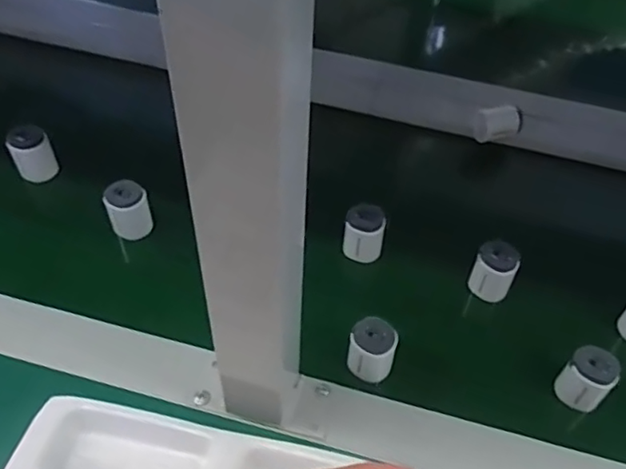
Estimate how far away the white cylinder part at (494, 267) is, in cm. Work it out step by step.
Opposite edges: (506, 242), (481, 299)
True span: about 4.9 cm
Apparent span = sqrt((506 - 481)^2 + (299 - 242)^2) = 62 px
Focal length: about 600 px
Distance = focal length * true span / apparent span = 600 * 4.9 / 62 = 47.4 cm
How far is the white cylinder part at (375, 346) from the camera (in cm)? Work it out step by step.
Opposite edges: (372, 316), (372, 384)
True span: about 4.6 cm
Apparent span = 384 - 316 = 68 px
Distance = focal length * true span / apparent span = 600 * 4.6 / 68 = 40.6 cm
